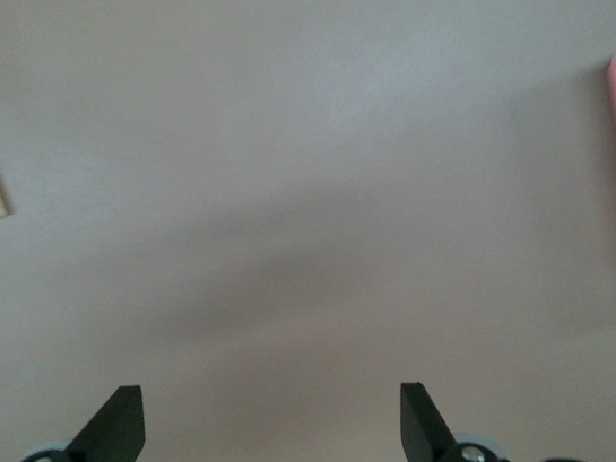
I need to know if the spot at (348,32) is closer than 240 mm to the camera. nope
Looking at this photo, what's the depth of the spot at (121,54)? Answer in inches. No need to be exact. approx. 21 in
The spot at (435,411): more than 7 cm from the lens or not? yep
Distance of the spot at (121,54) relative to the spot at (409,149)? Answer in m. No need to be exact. approx. 0.38 m
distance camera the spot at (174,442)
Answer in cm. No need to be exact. approx. 66 cm
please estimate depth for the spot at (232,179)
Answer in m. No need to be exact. approx. 0.57 m
